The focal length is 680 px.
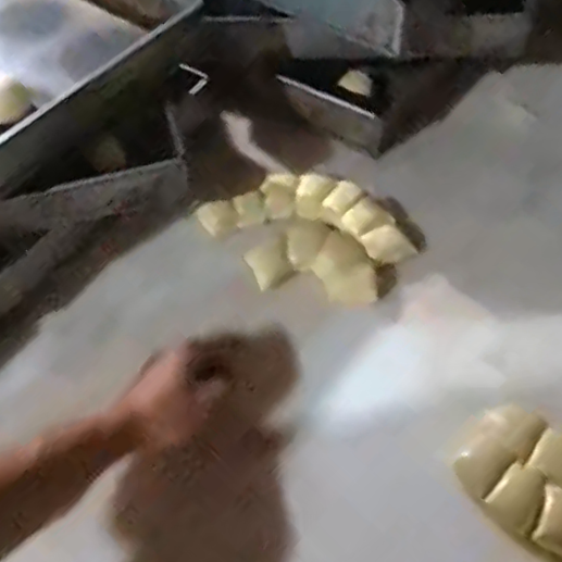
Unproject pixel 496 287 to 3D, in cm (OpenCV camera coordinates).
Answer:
(23.5, 0.7, 74.5)

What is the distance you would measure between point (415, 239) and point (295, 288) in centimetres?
14.8

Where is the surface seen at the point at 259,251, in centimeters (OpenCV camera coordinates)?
(-2.3, -3.2, 72.6)

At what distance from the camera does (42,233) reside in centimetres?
64.0

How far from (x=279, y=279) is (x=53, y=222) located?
0.762 ft

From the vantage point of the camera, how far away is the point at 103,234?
2.222 ft

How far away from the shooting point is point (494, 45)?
85.3 cm

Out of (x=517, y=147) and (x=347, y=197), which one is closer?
(x=347, y=197)

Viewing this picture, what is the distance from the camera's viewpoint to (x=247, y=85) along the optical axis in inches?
32.77

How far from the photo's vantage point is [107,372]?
2.198 feet

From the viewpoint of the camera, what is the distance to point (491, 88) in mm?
893

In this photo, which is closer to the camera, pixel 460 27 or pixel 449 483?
pixel 449 483

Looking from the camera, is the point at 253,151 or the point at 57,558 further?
the point at 253,151

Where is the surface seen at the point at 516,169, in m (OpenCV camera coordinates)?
(0.291, -0.139, 0.842)

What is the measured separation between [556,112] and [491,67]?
0.334 ft

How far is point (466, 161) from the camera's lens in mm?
848

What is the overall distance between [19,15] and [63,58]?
0.120 metres

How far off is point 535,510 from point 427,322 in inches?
7.76

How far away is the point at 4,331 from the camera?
67.0 centimetres

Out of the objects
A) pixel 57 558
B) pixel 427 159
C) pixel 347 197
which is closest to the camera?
pixel 57 558

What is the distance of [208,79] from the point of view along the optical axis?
2.644ft

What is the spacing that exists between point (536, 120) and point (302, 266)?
0.392 metres

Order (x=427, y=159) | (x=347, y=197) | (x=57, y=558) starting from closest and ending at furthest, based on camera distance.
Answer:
(x=57, y=558) → (x=347, y=197) → (x=427, y=159)
